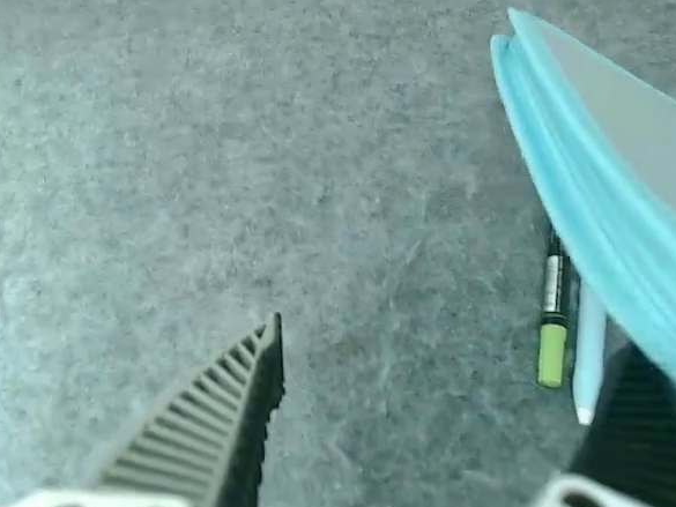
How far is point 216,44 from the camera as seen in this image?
33.3cm

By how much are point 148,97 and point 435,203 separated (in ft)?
0.595

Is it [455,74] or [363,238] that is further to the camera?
[455,74]

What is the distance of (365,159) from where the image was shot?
28.5 cm

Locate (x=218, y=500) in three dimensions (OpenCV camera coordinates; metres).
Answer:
(-0.018, 0.037, 0.078)

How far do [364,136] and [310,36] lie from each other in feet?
0.296

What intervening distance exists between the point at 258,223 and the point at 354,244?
0.051m

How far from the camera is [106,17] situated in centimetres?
34.8

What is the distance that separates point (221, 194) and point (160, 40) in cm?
13.2

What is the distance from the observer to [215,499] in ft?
0.255

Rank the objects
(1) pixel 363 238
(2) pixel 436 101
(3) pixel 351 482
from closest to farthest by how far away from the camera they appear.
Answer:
(3) pixel 351 482 → (1) pixel 363 238 → (2) pixel 436 101

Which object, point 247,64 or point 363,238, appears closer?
point 363,238

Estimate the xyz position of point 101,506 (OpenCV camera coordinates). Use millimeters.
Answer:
(-33, 35, 72)

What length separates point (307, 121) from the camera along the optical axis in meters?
0.300

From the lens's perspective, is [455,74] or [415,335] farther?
[455,74]

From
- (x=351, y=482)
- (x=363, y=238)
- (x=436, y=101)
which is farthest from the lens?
(x=436, y=101)

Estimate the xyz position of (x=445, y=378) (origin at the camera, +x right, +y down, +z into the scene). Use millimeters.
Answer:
(47, 54, 226)

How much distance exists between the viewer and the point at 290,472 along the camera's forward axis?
0.686 feet

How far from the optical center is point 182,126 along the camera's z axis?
30.0 centimetres

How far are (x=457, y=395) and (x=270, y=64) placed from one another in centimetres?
22.4

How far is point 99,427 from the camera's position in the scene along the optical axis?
219mm

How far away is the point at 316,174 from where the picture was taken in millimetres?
281

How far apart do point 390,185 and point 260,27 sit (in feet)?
0.490
